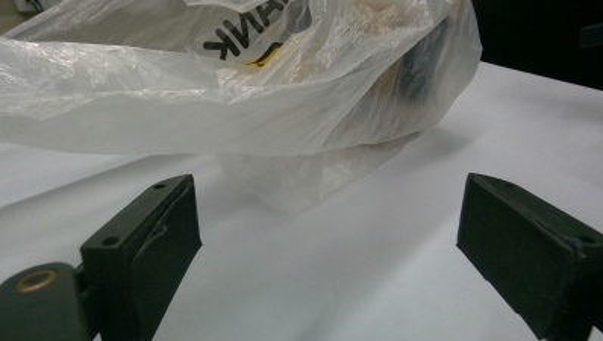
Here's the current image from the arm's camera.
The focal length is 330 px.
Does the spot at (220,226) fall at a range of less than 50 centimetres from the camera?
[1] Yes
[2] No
1
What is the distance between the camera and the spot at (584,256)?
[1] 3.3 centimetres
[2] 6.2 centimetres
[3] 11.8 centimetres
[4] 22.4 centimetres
2
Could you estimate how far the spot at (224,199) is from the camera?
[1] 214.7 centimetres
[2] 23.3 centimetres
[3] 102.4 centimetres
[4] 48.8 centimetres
2
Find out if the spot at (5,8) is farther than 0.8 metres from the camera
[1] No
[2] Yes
2
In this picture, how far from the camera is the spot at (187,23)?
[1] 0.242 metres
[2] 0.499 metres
1
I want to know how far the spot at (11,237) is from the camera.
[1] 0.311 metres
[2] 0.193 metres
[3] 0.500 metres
2
